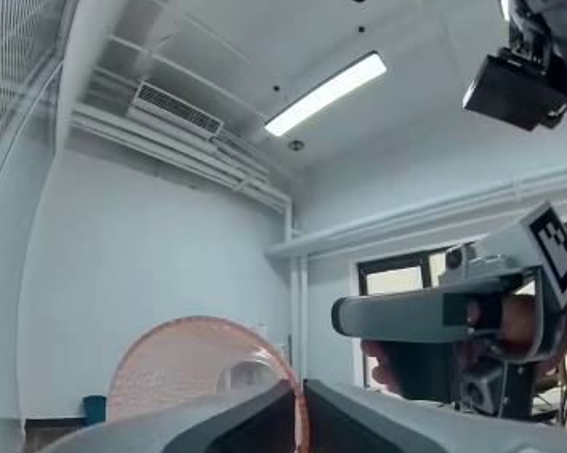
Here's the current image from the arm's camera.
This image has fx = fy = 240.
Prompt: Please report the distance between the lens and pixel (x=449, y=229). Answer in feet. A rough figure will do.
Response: 8

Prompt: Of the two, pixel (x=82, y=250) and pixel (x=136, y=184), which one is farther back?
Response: pixel (x=136, y=184)

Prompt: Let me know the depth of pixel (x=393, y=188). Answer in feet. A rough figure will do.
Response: 10

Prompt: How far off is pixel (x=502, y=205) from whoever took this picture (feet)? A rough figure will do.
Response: 7

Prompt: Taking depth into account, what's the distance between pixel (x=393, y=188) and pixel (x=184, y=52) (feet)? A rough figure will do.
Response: 9

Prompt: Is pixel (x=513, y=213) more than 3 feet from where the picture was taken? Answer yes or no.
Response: yes

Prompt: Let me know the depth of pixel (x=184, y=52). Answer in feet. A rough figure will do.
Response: 7

